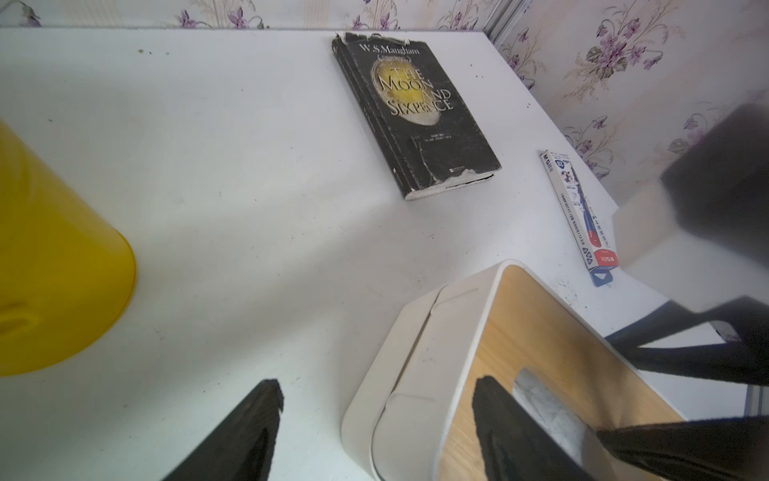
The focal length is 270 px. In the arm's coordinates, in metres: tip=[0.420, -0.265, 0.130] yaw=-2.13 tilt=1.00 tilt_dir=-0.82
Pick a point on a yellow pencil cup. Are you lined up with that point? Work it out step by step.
Yellow pencil cup: pixel (68, 264)
Going straight down, the gripper lands at: (319, 389)
Offset right in the picture: about -0.128 m
Offset up in the picture: about 0.048 m
Picture right, in the arm's axes = (cos(yaw), sin(yaw)) = (cos(-2.13), sin(-2.13)) = (-0.531, -0.848)
Picture up, in the arm's axes = (-sin(yaw), cos(yaw)) = (0.848, -0.531)
Move = offset right * picture right + offset up * picture up = -0.128 * (-0.531, -0.848) + 0.048 * (0.848, -0.531) = (0.109, 0.083) m
New position = tip + move = (0.420, -0.265) + (0.109, 0.083) = (0.529, -0.182) m
Distance to move = sqrt(0.109^2 + 0.083^2) = 0.137 m
Lined up (within 0.02 m)? 0.137 >= 0.02, so no
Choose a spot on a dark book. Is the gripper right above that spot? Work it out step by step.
Dark book: pixel (439, 154)
Going straight down, the gripper lands at: (319, 389)
Offset right in the picture: about 0.114 m
Offset up in the picture: about 0.227 m
Picture right, in the arm's axes = (cos(yaw), sin(yaw)) = (cos(-2.13), sin(-2.13)) = (-0.531, -0.848)
Picture up, in the arm's axes = (-sin(yaw), cos(yaw)) = (0.848, -0.531)
Move = offset right * picture right + offset up * picture up = 0.114 * (-0.531, -0.848) + 0.227 * (0.848, -0.531) = (0.132, -0.217) m
New position = tip + move = (0.420, -0.265) + (0.132, -0.217) = (0.552, -0.482) m
Distance to move = sqrt(0.132^2 + (-0.217)^2) = 0.254 m
Lined up (within 0.02 m)? 0.254 >= 0.02, so no
